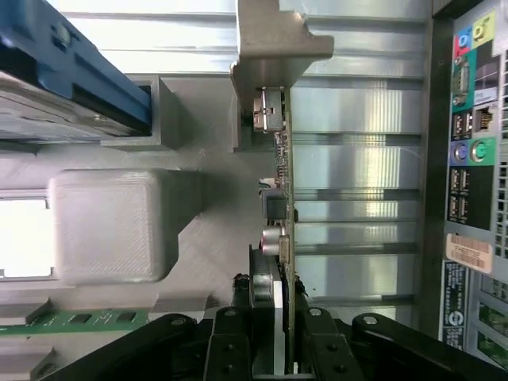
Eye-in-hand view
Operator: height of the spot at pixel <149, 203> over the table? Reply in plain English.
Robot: Measured up from the table, the spot at pixel <149, 203> is at 0.142 meters.
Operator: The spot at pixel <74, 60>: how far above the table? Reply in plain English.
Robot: The spot at pixel <74, 60> is 0.116 meters above the table.
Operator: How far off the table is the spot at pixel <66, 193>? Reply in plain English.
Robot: Relative to the table, the height of the spot at pixel <66, 193> is 0.141 meters.
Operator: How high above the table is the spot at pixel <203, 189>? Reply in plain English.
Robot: Relative to the table, the height of the spot at pixel <203, 189> is 0.000 meters.
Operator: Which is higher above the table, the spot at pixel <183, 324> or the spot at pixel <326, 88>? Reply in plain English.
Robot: Of the spot at pixel <183, 324> and the spot at pixel <326, 88>, the spot at pixel <183, 324> is higher.
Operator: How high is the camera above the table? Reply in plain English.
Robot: The lens's height over the table is 0.217 meters.
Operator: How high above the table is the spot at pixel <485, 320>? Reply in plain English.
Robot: Measured up from the table, the spot at pixel <485, 320> is at 0.035 meters.
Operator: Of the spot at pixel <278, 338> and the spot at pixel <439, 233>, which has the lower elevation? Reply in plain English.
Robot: Of the spot at pixel <278, 338> and the spot at pixel <439, 233>, the spot at pixel <439, 233> is lower.
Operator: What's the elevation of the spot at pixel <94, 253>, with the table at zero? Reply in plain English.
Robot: Relative to the table, the height of the spot at pixel <94, 253> is 0.141 meters.
